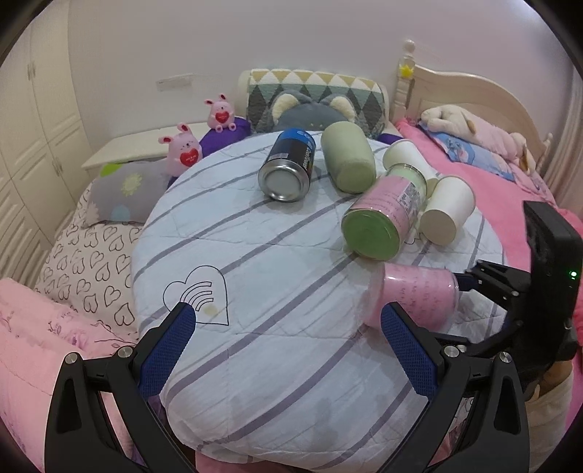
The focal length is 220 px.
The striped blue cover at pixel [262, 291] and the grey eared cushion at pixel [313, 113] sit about 32.6 in from each other.
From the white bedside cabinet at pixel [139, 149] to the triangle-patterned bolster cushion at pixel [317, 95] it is 37.9 in.
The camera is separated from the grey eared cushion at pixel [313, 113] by 31.4 in.
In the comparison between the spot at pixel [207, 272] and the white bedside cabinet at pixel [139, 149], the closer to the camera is the spot at pixel [207, 272].
